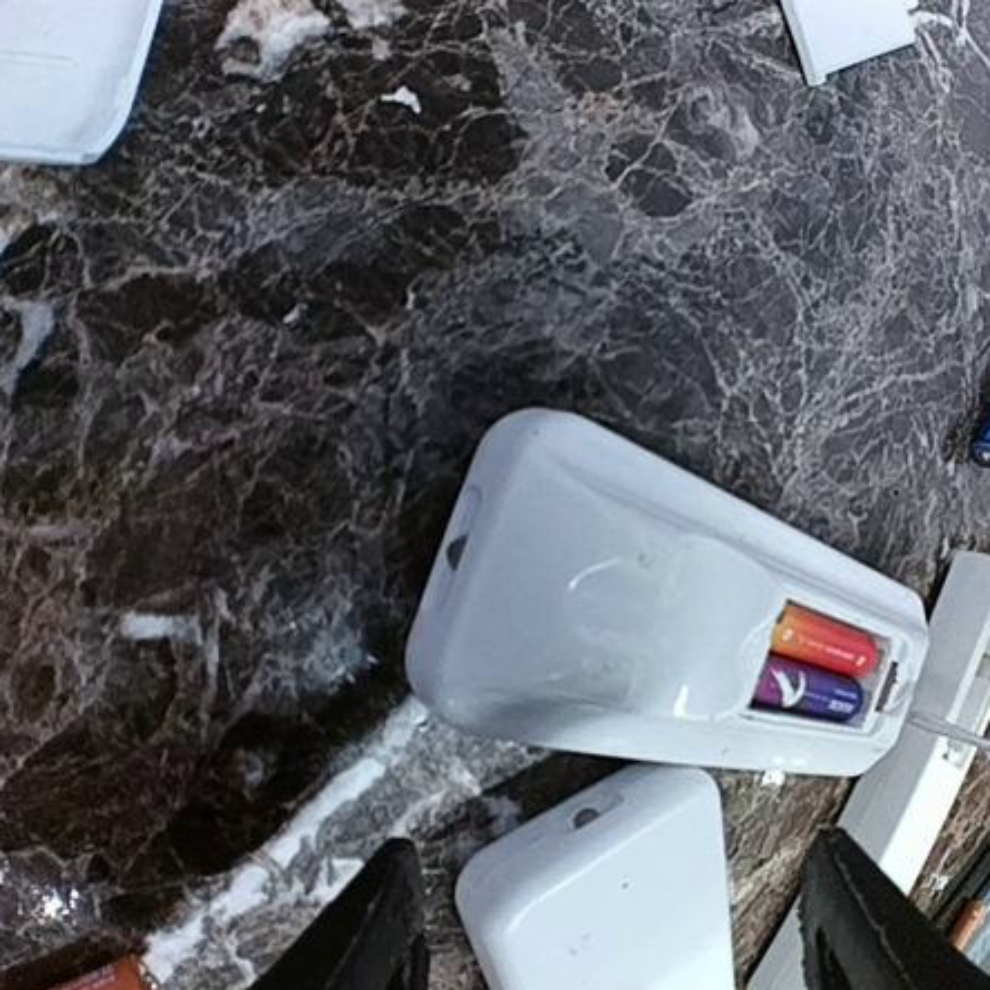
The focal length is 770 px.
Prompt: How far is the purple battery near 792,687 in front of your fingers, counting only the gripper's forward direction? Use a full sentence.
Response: For the fingertips to be even with the purple battery near 792,687, the arm must advance 2.0 inches.

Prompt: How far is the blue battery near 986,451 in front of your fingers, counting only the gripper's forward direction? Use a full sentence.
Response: For the fingertips to be even with the blue battery near 986,451, the arm must advance 5.3 inches.

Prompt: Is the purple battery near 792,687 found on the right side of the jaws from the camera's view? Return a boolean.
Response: true

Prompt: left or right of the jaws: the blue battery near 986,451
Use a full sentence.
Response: To grasp the blue battery near 986,451, the jaws have to slide right.

